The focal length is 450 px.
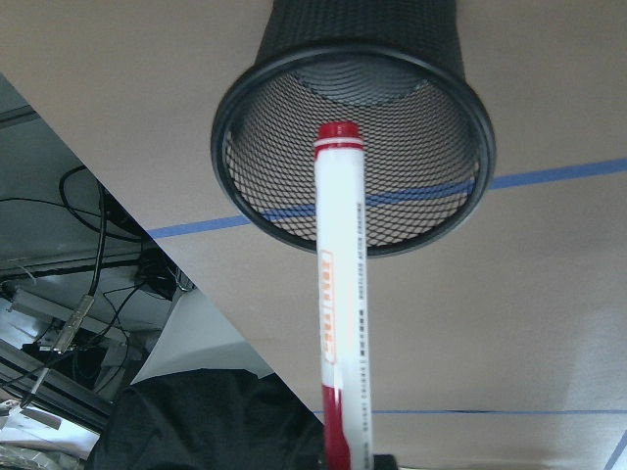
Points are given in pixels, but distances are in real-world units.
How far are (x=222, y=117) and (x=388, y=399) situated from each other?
53.3 cm

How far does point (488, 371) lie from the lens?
0.50 meters

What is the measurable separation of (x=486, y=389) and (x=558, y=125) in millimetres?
377

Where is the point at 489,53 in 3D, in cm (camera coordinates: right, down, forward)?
(8.6, -9.0, 22.2)

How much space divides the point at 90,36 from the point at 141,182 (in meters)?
0.11

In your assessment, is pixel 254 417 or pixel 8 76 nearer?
pixel 8 76

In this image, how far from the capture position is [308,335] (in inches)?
18.91

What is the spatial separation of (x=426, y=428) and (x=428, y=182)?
57.8 cm

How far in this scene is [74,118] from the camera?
288mm

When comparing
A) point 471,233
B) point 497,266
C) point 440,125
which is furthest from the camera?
point 497,266

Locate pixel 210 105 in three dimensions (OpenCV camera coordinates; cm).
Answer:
(-6.1, -7.8, 26.8)

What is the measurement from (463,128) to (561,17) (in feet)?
0.33

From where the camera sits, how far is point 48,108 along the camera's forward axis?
284mm

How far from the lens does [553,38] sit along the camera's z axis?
0.21m

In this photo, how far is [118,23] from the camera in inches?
9.22

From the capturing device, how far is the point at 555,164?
268 mm

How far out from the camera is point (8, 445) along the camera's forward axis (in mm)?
1254

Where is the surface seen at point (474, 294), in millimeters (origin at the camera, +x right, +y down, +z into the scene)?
(136, 48, 384)

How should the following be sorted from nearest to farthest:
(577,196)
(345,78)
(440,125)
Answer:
(440,125) → (345,78) → (577,196)

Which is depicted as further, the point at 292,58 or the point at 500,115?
the point at 500,115

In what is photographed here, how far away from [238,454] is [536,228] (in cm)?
66.1

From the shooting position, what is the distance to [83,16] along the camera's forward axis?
0.23 meters

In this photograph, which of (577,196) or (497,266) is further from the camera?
(497,266)
